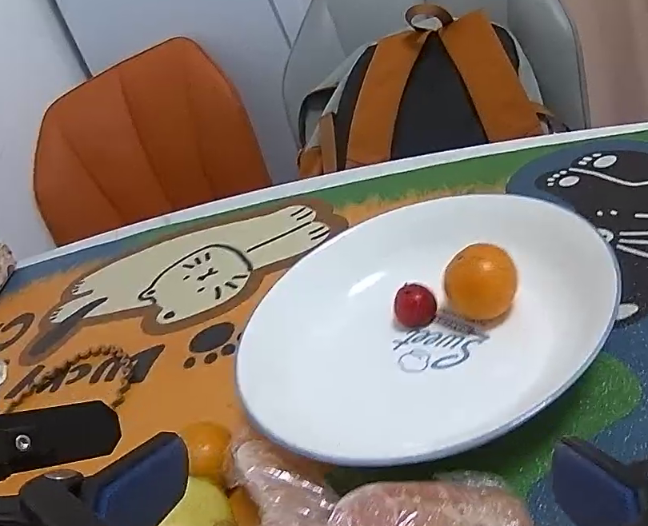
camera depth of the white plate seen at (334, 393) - 31.7 cm.
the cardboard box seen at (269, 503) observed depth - No cardboard box in view.
